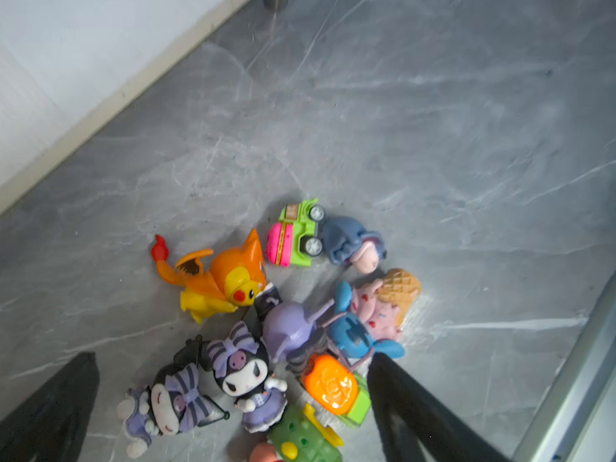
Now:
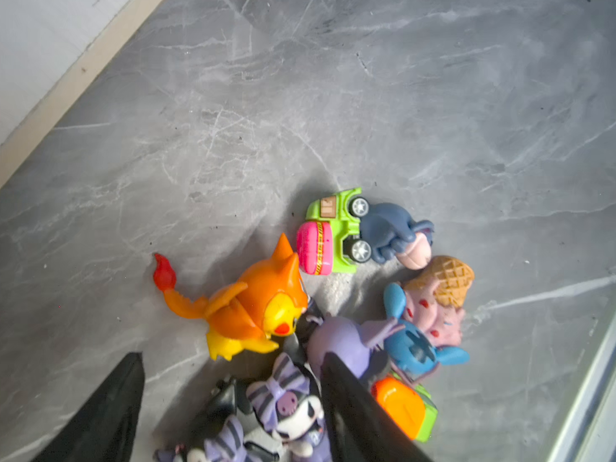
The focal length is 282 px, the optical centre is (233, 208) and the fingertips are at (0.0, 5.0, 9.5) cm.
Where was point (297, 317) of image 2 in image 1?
[256, 293]
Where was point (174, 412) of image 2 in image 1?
[150, 365]
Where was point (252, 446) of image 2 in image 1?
[205, 398]
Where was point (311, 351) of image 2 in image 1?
[265, 325]
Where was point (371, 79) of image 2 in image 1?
[345, 123]
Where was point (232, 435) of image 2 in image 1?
[189, 375]
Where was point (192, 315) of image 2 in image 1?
[175, 281]
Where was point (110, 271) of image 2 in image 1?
[121, 244]
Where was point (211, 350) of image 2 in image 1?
[182, 304]
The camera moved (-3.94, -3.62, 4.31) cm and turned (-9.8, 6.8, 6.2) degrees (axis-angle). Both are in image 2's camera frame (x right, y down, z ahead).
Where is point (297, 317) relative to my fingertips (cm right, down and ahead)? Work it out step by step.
In image 1: (256, 293)
Lens distortion: small
With the camera's turn undone = (256, 293) rotated by (9.8, -6.8, -6.2) degrees = (228, 241)
Shift in y = 241 - 317 = -76 px
Pixels from centre = 241 - 208 = 33 px
Depth = (focal length · move down - pixels from centre · move ahead) / shift = (282 · (-3.62) - 33 · 4.31) / (-76) = (-1020.84 - 142.23) / (-76) = -1163.07 / (-76) = 15.3 cm
Right of the camera ≈ 3.5 cm
Down from the camera ≈ 5.6 cm
Offset = (right, down, depth) - fingertips = (3.5, 5.6, 15.3) - (0.0, 5.0, 9.5) = (3.5, 0.6, 5.8) cm
Between the fingers? no
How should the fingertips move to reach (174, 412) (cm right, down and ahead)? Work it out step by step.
In image 1: (150, 365)
Lens distortion: small
With the camera's turn undone = (150, 365) rotated by (9.8, -6.8, -6.2) degrees = (135, 321)
Shift in y = 321 - 412 = -91 px
Pixels from centre = 321 - 208 = 113 px
Depth = (focal length · move down - pixels from centre · move ahead) / shift = (282 · (-3.62) - 113 · 4.31) / (-91) = (-1020.84 - 487.03) / (-91) = -1507.87 / (-91) = 16.6 cm
Right of the camera ≈ -3.5 cm
Down from the camera ≈ 11.3 cm
Offset = (right, down, depth) - fingertips = (-3.5, 11.3, 16.6) - (0.0, 5.0, 9.5) = (-3.5, 6.3, 7.1) cm
Between the fingers? no
